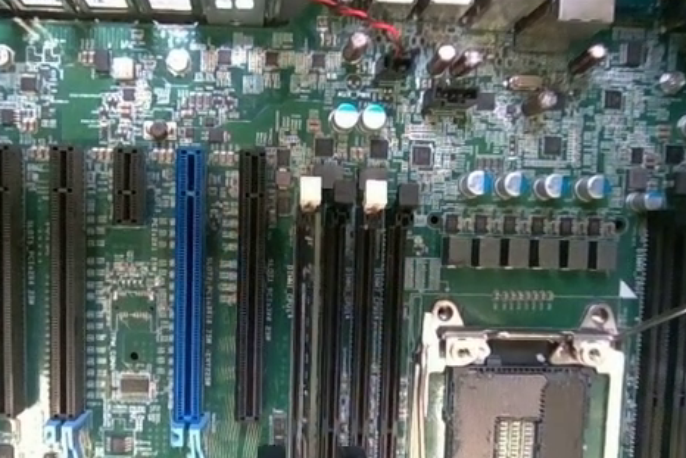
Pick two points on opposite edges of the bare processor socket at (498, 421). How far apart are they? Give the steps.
Real size ≈ 7.3 cm
Edges: (423, 419), (620, 426)
Apparent size = sqrt((620 - 423)^2 + (426 - 419)^2) = 197 px
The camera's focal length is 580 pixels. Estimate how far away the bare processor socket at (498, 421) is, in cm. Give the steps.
Depth = focal length * real size / apparent size = 580 * 7.3 / 197 = 21.5 cm
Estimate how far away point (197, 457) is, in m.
0.193
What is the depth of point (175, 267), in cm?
19.1
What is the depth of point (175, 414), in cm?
19.3
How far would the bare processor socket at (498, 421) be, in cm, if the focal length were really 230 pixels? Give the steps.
Depth = focal length * real size / apparent size = 230 * 7.3 / 197 = 8.5 cm
